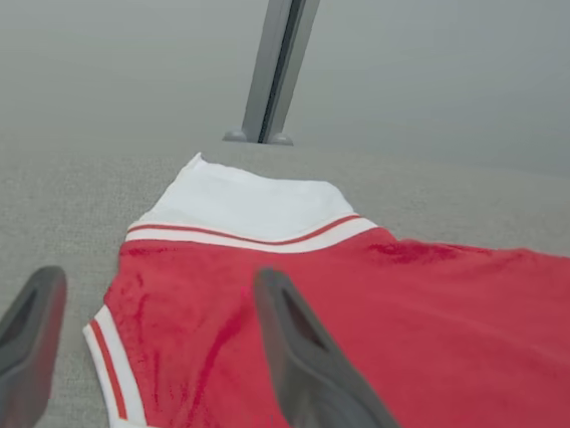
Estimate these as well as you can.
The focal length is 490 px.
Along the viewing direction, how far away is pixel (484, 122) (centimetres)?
Roughly 84.5 cm from the viewpoint.

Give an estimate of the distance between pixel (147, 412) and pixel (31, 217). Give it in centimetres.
I'd say 16.4 cm.

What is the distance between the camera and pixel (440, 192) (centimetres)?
44.0 cm from the camera.

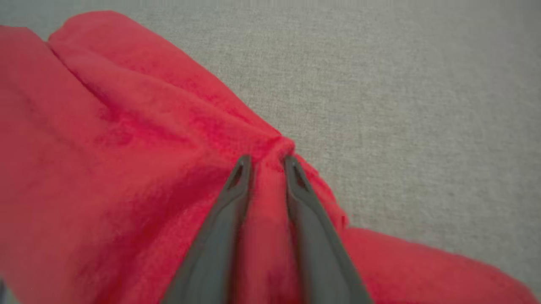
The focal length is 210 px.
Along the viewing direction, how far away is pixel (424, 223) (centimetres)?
Roughly 9.4 cm from the viewpoint.

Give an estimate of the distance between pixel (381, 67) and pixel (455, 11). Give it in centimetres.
I'd say 12.2 cm.

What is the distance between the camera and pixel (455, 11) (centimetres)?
17.4 cm from the camera.

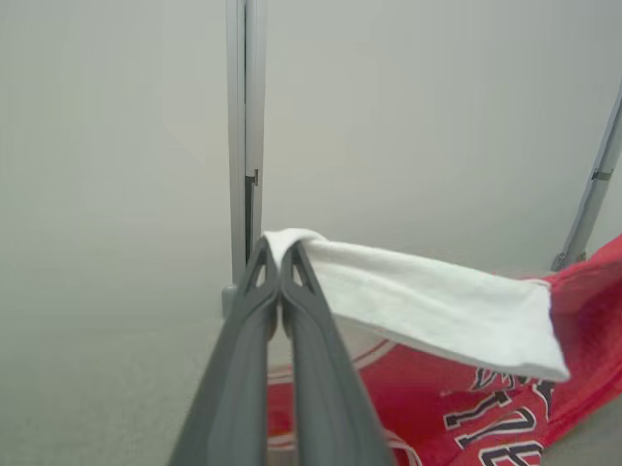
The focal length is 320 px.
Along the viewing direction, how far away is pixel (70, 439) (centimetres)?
Roughly 23.1 cm from the viewpoint.

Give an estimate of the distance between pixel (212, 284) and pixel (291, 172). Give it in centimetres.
I'd say 30.8 cm.

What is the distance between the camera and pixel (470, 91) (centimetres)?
74.3 cm from the camera.

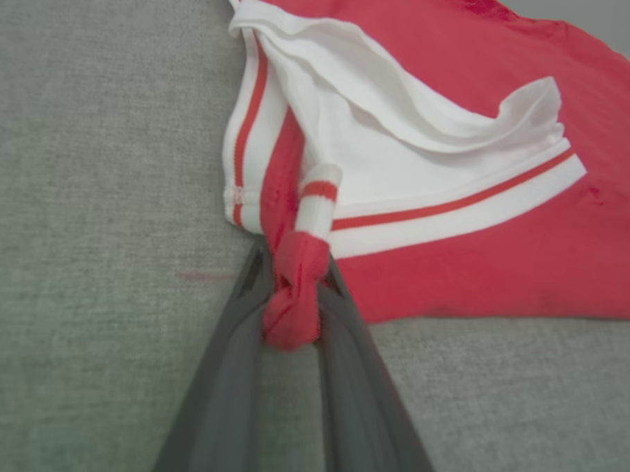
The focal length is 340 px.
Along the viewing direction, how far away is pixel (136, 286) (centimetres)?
Roughly 9.3 cm from the viewpoint.

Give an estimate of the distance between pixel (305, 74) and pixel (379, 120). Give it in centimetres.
I'd say 3.2 cm.

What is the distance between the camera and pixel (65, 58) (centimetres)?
12.1 cm from the camera.

